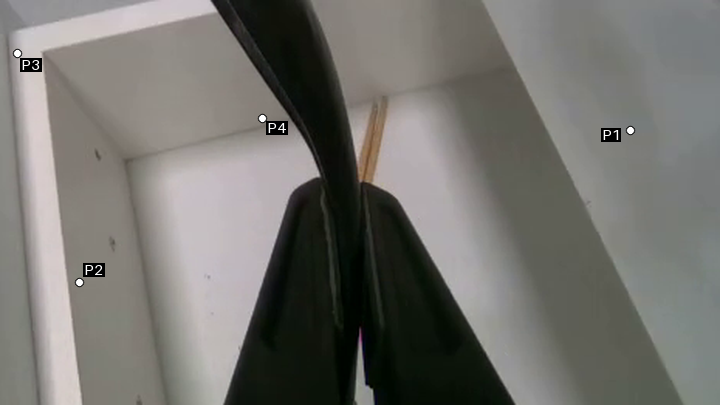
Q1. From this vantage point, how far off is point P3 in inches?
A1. 10.0

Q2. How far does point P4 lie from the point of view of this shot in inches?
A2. 15.4

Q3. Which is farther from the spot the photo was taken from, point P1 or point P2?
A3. point P2

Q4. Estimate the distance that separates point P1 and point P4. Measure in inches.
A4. 11.0

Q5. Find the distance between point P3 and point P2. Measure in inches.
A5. 5.2

